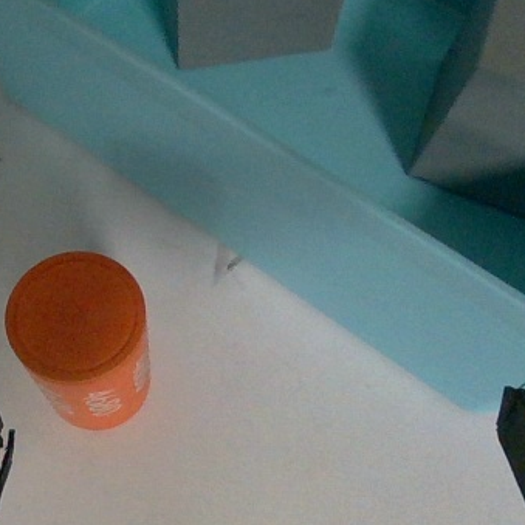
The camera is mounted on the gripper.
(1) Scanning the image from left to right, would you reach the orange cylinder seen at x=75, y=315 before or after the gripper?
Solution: before
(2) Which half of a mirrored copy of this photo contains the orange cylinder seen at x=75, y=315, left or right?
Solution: right
